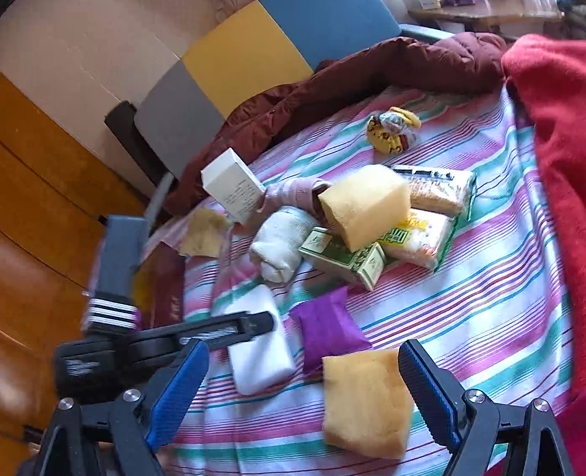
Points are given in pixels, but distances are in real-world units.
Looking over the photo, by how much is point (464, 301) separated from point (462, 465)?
0.147 metres

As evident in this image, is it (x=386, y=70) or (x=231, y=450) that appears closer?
(x=231, y=450)

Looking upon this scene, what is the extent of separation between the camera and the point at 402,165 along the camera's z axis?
0.252m

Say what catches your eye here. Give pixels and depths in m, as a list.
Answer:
- tan sponge [365, 398]: 0.127 m
- white block [261, 352]: 0.204 m
- purple packet [327, 326]: 0.179 m

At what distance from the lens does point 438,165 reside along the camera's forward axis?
0.246 metres

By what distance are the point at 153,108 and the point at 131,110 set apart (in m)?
0.248

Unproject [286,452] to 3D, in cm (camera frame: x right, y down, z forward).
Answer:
(-0.7, 16.8, 15.4)

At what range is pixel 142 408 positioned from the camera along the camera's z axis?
60 mm

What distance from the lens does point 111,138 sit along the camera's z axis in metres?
1.172

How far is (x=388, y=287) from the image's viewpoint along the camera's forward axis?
0.655ft

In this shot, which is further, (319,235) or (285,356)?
(319,235)

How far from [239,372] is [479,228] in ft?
0.798

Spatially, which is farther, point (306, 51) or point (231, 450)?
point (306, 51)

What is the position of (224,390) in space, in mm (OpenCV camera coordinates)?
(-71, 150, 222)

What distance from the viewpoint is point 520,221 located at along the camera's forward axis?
152 millimetres

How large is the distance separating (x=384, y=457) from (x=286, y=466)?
0.087 m

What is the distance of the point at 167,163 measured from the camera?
105.8 cm

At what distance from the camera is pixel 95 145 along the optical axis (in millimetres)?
1175
